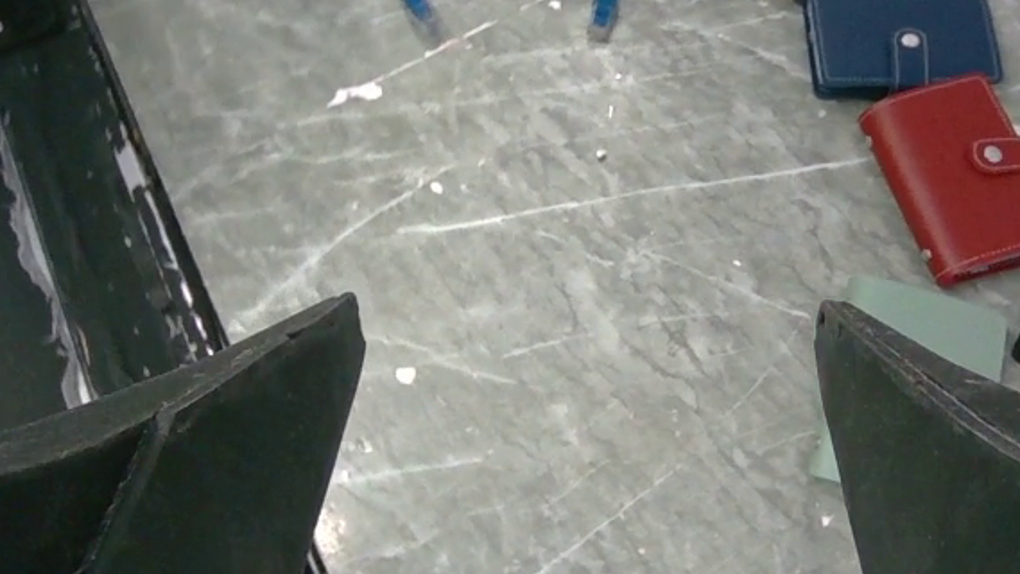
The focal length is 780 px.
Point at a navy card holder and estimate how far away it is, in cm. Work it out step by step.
Location: (902, 36)
Edges: (809, 41), (995, 41)
Size in pixels = 995 - 809 = 186 px
True size: about 10.7 cm
Depth = focal length * true size / size in pixels = 780 * 10.7 / 186 = 44.9 cm
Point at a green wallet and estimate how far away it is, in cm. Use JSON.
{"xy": [954, 325], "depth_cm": 38.2}
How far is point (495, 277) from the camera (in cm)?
41.8
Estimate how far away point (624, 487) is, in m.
0.37
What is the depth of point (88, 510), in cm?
7.3
